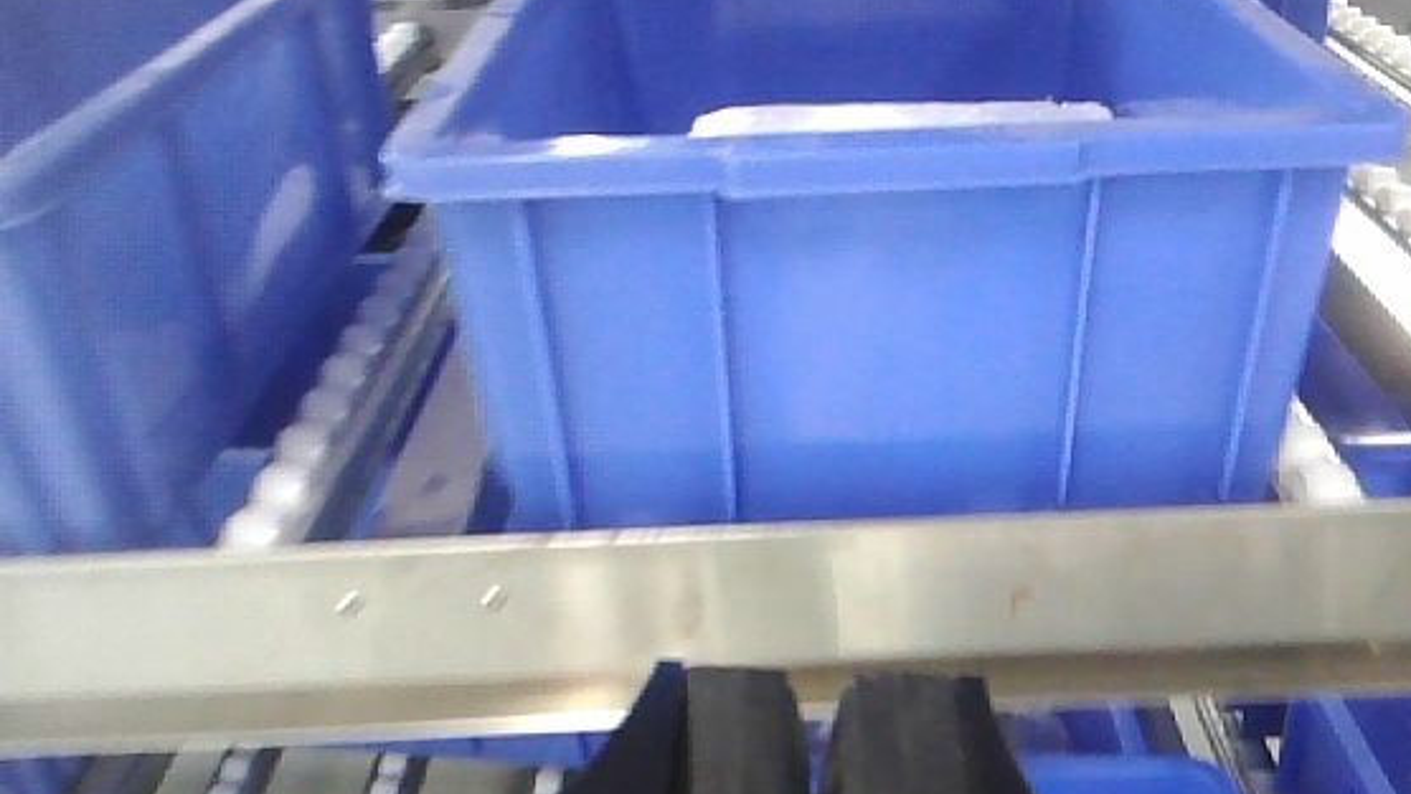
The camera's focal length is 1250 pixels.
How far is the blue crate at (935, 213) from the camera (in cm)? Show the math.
Physical size: about 32.2 cm
Edge pixels: (445, 233), (1338, 198)
Size in pixels = sqrt((1338 - 445)^2 + (233 - 198)^2) = 894 px
Depth = focal length * physical size / size in pixels = 1250 * 32.2 / 894 = 45.0 cm
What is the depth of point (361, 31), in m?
0.809
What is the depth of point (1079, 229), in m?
0.457
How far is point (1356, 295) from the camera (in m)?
0.676
